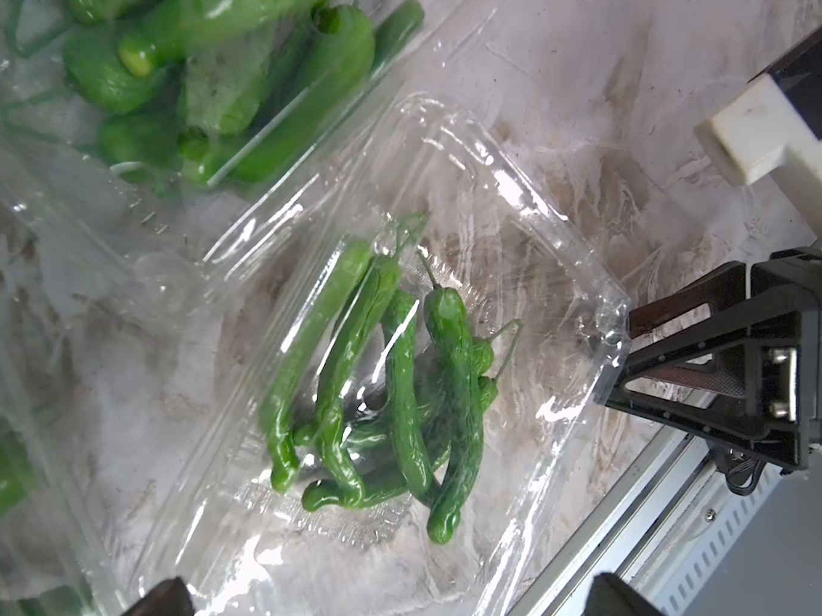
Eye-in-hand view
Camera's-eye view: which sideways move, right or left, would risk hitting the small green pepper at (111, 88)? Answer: Left
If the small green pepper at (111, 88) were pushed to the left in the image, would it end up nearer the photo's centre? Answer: No
